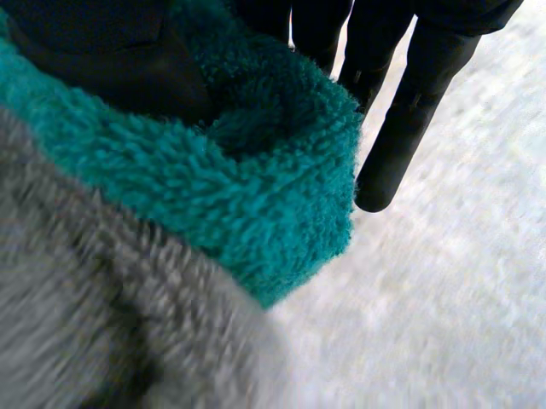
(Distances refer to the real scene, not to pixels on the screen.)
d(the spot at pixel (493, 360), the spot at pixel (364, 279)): 26.5 centimeters.
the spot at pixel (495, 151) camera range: 54.3 centimeters.
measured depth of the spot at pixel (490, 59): 54.1 centimeters.
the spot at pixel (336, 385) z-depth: 50.9 centimeters.
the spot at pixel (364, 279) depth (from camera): 51.3 centimeters.
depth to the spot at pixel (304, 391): 50.2 centimeters.
